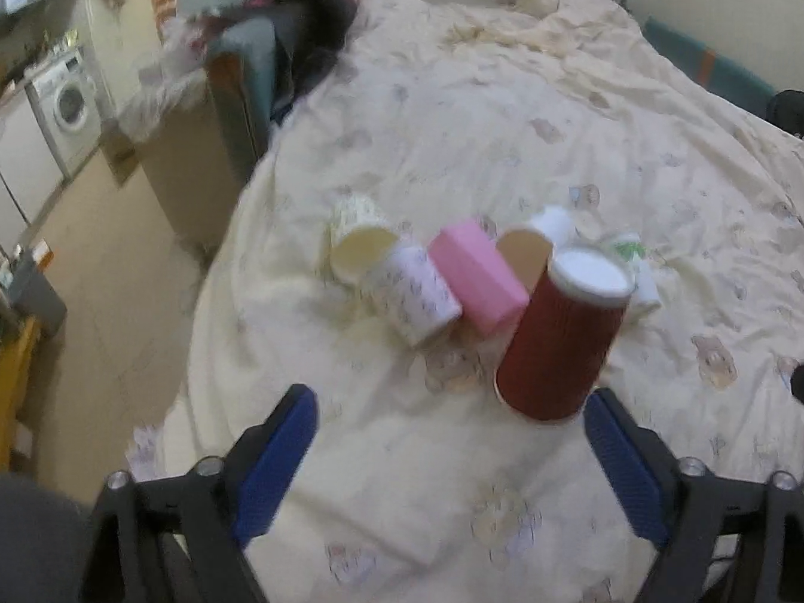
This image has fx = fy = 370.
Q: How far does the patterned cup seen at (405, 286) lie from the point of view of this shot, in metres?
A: I'd say 0.290 m.
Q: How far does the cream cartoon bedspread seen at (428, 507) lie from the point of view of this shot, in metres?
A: I'd say 0.212 m.
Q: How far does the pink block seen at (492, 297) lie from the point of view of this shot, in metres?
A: I'd say 0.310 m.
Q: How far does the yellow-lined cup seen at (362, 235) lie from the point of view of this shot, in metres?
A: I'd say 0.319 m.
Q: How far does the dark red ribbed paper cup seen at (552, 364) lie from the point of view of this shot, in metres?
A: I'd say 0.241 m.
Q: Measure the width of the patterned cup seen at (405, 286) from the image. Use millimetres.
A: Just about 74 mm.
